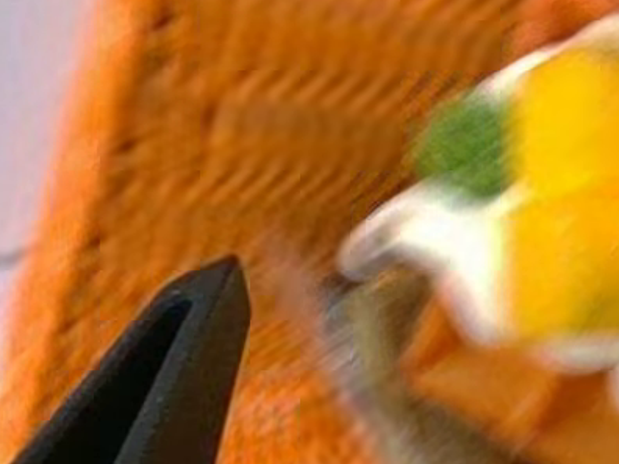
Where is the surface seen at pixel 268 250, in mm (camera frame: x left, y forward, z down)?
(8, 216, 4)

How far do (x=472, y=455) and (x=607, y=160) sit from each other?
0.291 feet

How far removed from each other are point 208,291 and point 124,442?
2.4 centimetres

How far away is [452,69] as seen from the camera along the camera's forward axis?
0.199 m

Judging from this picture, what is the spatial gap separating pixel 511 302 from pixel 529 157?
0.80 inches

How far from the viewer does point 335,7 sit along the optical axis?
18.1 centimetres

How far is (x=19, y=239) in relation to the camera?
20.9cm

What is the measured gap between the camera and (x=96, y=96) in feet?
0.599

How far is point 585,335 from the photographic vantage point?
137mm

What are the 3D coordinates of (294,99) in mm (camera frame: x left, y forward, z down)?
(2, 191, -24)

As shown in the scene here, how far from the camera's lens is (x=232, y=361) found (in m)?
0.118

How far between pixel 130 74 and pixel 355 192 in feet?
0.180

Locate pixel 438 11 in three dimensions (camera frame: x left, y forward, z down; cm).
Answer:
(-2.4, 18.8, -4.0)

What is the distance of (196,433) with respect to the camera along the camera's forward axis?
10.5cm

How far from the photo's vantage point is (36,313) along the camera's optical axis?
0.701ft

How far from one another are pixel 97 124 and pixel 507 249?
7.9 centimetres

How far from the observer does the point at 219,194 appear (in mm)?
201
